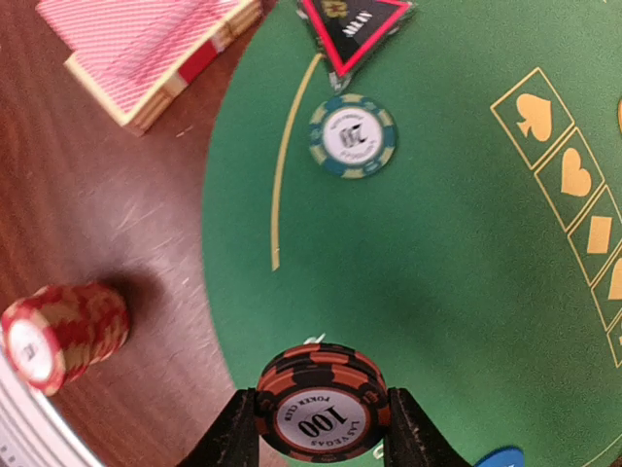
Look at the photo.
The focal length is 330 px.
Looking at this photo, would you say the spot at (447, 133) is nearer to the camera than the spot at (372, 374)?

No.

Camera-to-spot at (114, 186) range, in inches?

5.9

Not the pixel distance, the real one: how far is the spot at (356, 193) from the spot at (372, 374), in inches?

3.6

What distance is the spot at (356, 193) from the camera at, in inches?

6.0

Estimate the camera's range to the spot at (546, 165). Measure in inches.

6.2

